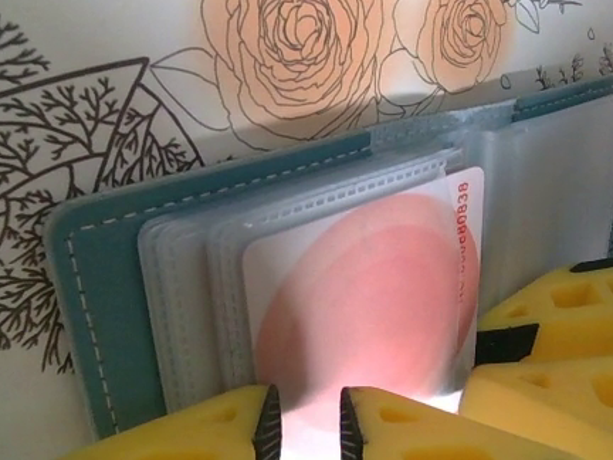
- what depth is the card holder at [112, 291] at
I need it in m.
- 0.078 m
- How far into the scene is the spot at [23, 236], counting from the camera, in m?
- 0.075 m
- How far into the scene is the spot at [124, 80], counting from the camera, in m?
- 0.076 m
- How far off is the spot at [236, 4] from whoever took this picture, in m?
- 0.083 m
